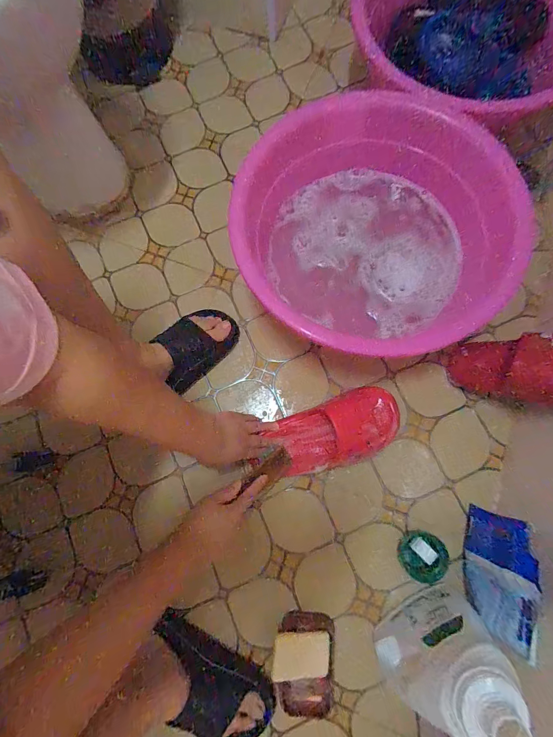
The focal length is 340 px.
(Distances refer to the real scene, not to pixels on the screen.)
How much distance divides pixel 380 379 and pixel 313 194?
37.3 centimetres

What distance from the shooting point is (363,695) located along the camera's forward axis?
512mm

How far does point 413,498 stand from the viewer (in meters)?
0.58

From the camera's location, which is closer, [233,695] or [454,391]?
[233,695]

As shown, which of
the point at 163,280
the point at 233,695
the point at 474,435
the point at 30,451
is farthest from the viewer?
the point at 163,280

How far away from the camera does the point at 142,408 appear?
0.56m

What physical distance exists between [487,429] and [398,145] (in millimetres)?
529

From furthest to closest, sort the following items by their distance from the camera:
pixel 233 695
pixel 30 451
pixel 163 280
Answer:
pixel 163 280 → pixel 233 695 → pixel 30 451

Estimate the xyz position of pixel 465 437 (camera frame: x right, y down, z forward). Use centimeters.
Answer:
(33.0, 12.0, 59.6)

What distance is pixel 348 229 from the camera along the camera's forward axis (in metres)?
0.65

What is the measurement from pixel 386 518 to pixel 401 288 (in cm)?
39.6

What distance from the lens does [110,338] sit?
526 mm

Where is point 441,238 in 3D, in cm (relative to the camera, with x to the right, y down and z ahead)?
(29.8, -23.4, 61.6)

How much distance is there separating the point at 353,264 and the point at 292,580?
1.827 feet

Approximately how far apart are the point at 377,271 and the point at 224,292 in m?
0.29

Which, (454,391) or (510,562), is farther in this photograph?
(454,391)

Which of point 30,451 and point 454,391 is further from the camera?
point 454,391

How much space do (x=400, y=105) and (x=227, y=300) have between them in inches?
17.69

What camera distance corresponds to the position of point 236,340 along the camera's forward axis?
64.0cm

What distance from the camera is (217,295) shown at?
673 mm

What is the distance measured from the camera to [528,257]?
593 mm

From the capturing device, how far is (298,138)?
0.61 meters

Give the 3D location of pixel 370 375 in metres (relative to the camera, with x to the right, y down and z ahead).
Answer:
(0.176, 0.013, 0.635)
